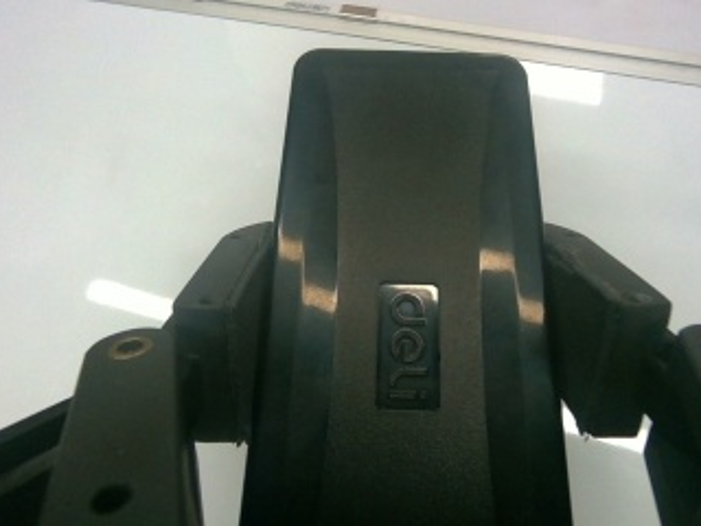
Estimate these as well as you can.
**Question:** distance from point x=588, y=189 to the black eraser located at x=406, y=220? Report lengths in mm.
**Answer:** About 131 mm.

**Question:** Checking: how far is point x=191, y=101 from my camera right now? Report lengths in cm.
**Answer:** About 21.6 cm.

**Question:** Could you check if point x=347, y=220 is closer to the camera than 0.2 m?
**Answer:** Yes.

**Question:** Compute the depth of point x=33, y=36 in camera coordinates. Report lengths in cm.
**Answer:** About 24.1 cm.

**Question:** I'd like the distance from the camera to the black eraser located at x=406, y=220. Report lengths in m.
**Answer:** About 0.084 m.

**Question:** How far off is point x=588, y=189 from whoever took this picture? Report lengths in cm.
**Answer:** About 18.4 cm.

